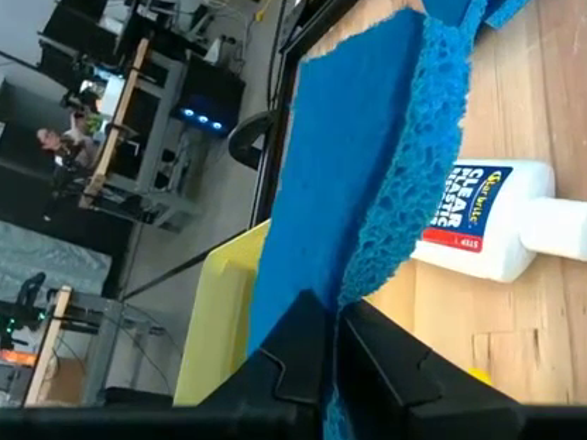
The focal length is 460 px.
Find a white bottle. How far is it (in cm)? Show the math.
Pixel: (503, 222)
Endpoints: (501, 281), (527, 161)
Span in pixels = √((527 − 501)² + (281 − 161)²) = 123 px
Physical span ≈ 6.3 cm
Depth = focal length × physical span ÷ span in pixels = 460 × 6.3 ÷ 123 = 23.6 cm
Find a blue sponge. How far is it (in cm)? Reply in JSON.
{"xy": [503, 11], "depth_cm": 30.7}
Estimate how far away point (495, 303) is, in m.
0.252
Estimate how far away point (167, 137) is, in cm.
362.3
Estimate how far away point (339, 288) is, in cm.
9.8
